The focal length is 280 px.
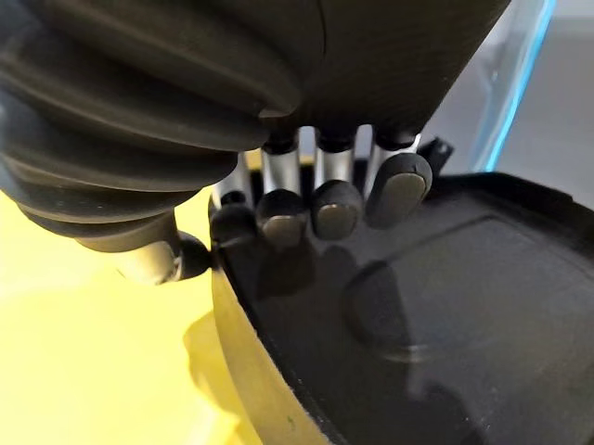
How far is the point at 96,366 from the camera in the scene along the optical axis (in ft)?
0.392

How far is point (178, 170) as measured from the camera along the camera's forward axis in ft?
0.181

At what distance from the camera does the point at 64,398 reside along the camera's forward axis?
0.106m

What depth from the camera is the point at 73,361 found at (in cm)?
12.0

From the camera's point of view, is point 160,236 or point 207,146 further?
point 160,236

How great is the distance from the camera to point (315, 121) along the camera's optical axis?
0.274ft

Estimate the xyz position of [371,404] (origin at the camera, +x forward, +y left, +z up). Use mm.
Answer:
(99, -29, -60)

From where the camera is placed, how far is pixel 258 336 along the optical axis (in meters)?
0.073

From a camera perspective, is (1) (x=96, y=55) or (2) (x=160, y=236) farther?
(2) (x=160, y=236)

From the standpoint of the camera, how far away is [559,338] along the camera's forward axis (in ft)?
0.440

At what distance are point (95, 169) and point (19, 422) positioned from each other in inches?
4.39

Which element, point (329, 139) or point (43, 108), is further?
point (329, 139)

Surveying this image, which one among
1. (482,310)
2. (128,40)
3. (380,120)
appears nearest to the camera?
(128,40)

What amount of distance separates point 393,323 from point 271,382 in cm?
6.9

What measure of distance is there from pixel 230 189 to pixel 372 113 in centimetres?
5.6

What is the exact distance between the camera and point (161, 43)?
0.123 ft

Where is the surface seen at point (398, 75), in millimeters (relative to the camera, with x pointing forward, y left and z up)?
(64, -25, 37)

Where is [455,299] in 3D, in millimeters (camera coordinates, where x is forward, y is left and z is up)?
(142, -84, -33)

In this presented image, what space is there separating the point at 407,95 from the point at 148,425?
136 millimetres

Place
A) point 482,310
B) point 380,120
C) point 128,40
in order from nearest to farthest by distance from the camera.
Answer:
point 128,40
point 380,120
point 482,310

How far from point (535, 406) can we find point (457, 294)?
5.4 centimetres

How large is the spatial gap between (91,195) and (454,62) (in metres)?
0.080

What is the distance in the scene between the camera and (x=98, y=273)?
0.172 meters
